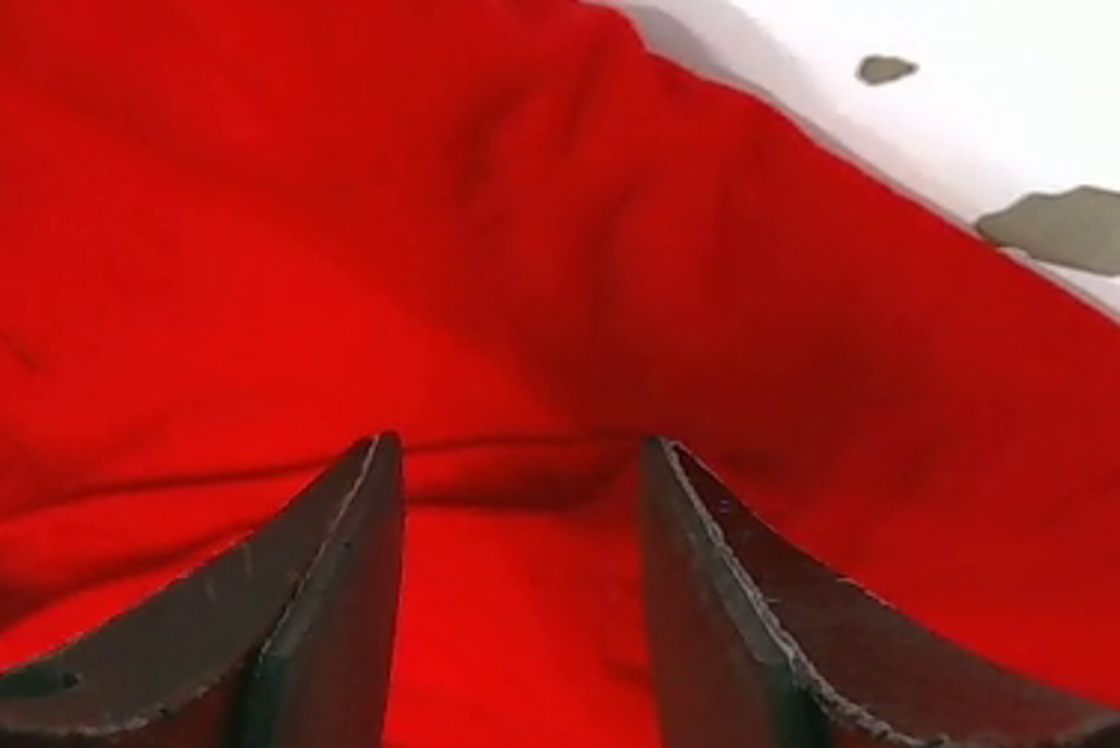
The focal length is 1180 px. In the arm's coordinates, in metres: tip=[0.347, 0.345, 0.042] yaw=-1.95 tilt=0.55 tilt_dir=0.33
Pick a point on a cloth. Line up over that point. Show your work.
Cloth: pixel (189, 183)
Going straight down, the gripper lands at: (561, 402)
Offset right in the picture ~ -0.059 m
Offset up in the picture ~ 0.024 m
Picture right, in the arm's axes = (cos(yaw), sin(yaw)) = (cos(-1.95), sin(-1.95)) = (-0.370, -0.929)
Picture up, in the arm's axes = (-sin(yaw), cos(yaw)) = (0.929, -0.370)
Move = offset right * picture right + offset up * picture up = -0.059 * (-0.370, -0.929) + 0.024 * (0.929, -0.370) = (0.044, 0.046) m
New position = tip + move = (0.347, 0.345) + (0.044, 0.046) = (0.391, 0.391) m
Distance to move = sqrt(0.044**2 + 0.046**2) = 0.064 m
Lined up to begin with (within 0.02 m)? 0.064 >= 0.02, so no
